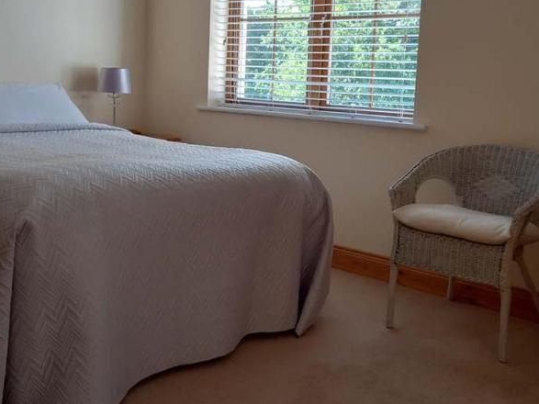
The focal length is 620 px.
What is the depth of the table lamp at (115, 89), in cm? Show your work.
Edge pixels: (114, 66), (114, 125)
Real span ~ 38.7 cm
Span in pixels = 125 - 66 = 59 px
Distance = focal length * real span / span in pixels = 620 * 38.7 / 59 = 406.7 cm
